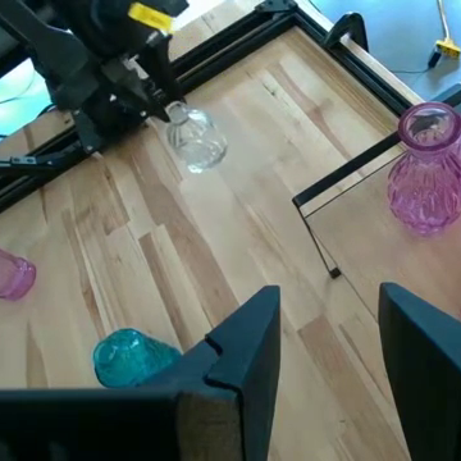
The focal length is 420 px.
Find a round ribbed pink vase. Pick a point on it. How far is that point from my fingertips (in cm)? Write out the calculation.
Where the fingertips would meet: pixel (331, 300), depth ≈ 10.9 cm
Round ribbed pink vase: pixel (427, 186), depth ≈ 29.3 cm
Forward = object depth − fingertip depth = 29.3 − 10.9 = 18.4 cm
Right of the fingertips ≈ 8.5 cm
Down from the fingertips ≈ -4.9 cm
Distance = √(forward² + right² + down²) = √(18.4² + 8.5² + (-4.9)²) = 20.9 cm
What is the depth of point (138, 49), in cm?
44.5
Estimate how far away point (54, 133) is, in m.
0.77
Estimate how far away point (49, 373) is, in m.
0.54
